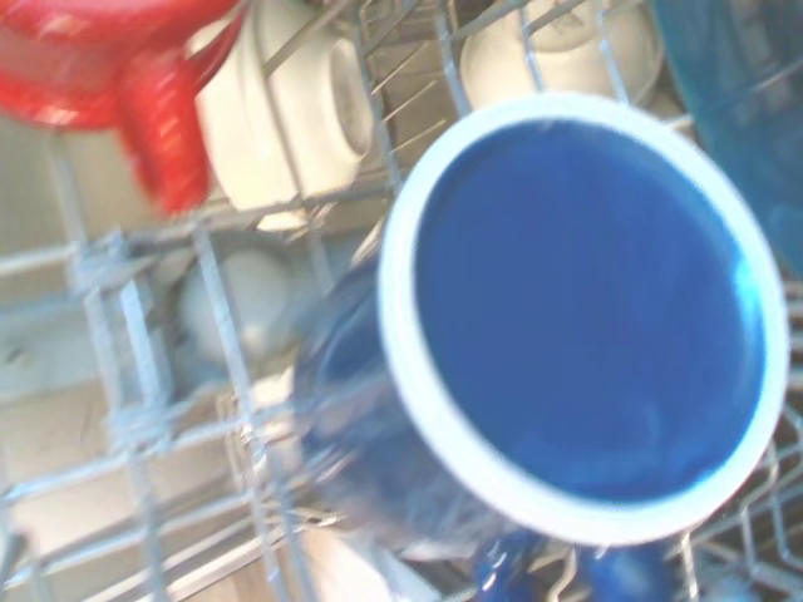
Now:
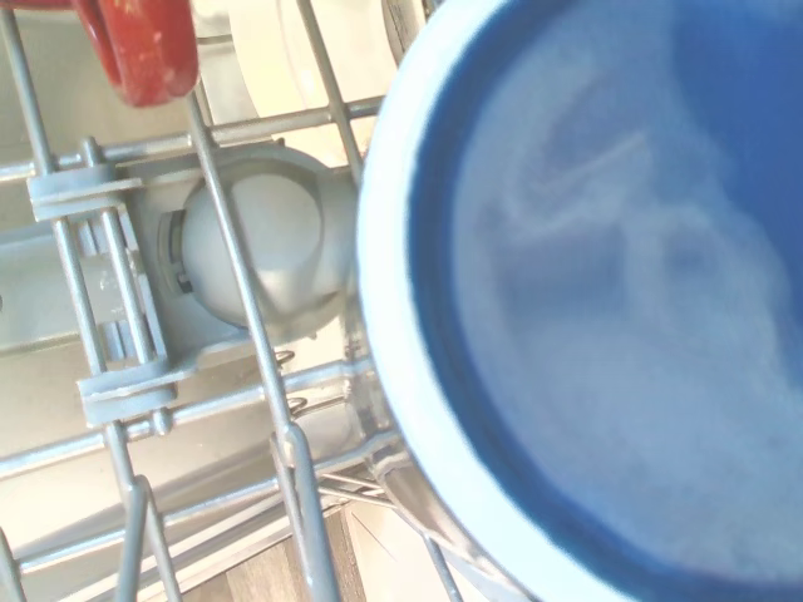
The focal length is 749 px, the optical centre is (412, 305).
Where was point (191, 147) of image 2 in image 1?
[190, 232]
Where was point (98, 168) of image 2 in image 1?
[125, 248]
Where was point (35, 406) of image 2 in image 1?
[11, 443]
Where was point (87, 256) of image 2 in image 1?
[114, 317]
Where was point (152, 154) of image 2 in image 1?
[163, 238]
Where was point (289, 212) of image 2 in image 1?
[265, 280]
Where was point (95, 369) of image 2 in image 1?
[119, 402]
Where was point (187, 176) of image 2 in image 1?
[185, 254]
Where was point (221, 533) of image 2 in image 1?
[182, 561]
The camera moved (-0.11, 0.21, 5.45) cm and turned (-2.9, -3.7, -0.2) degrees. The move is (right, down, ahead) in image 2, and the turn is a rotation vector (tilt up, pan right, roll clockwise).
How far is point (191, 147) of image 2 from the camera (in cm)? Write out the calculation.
In image 1: (190, 232)
Lens distortion: small
Corrected for the turn = (190, 232) rotated by (2.9, 3.7, 0.2) degrees = (241, 194)
Parallax in x = 241 - 191 = 50 px
Pixels from centre = 241 - 412 = -171 px
Depth = (focal length * move right - pixels from centre * move ahead) / parallax = (749 * (-0.11) - (-171) * 5.45) / 50 = (-82.39 - (-931.95)) / 50 = 849.56 / 50 = 17.0 cm
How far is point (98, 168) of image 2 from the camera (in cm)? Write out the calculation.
In image 1: (125, 248)
Lens distortion: small
Corrected for the turn = (125, 248) rotated by (2.9, 3.7, 0.2) degrees = (178, 210)
Parallax in x = 178 - 98 = 80 px
Pixels from centre = 178 - 412 = -234 px
Depth = (focal length * move right - pixels from centre * move ahead) / parallax = (749 * (-0.11) - (-234) * 5.45) / 80 = (-82.39 - (-1275.3)) / 80 = 1192.91 / 80 = 14.9 cm
